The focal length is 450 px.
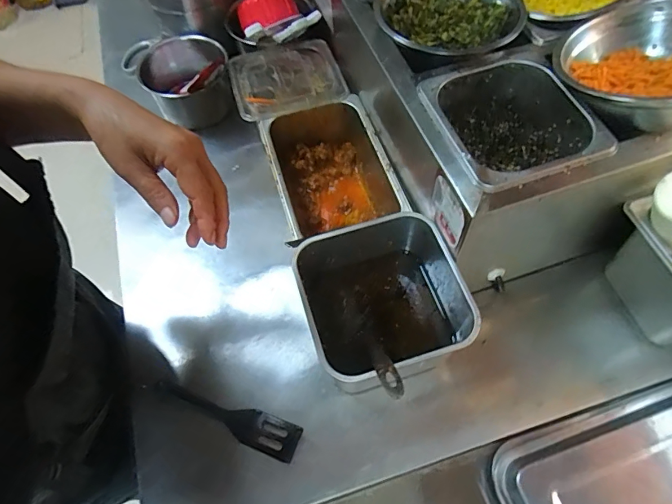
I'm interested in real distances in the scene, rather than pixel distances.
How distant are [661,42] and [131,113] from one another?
588 mm

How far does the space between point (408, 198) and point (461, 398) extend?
0.882 feet

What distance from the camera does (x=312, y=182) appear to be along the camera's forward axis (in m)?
0.719

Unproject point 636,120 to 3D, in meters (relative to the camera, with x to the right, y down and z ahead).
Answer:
(0.307, -0.135, 0.456)

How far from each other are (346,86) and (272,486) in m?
0.574

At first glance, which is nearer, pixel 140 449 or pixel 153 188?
pixel 153 188

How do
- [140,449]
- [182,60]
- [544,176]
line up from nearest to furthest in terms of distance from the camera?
1. [544,176]
2. [140,449]
3. [182,60]

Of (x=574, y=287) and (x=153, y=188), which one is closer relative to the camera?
(x=153, y=188)

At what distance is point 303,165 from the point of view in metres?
0.713

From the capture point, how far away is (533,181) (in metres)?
0.448

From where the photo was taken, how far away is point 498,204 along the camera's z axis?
0.438 metres

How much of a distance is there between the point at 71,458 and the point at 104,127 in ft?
1.126

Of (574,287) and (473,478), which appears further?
(574,287)

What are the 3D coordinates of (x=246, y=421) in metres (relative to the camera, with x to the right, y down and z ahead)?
(-0.111, 0.209, 0.551)

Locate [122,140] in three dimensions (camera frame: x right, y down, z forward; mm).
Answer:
(-163, -85, 340)

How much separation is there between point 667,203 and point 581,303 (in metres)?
0.201

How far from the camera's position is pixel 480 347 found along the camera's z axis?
59.6 centimetres

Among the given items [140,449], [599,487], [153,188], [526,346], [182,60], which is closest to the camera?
[153,188]

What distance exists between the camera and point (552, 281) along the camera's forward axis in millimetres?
635

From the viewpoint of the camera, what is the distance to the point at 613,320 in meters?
0.600

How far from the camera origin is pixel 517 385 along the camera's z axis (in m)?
0.575

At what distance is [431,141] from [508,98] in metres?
0.152

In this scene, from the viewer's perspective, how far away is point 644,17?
1.696 ft
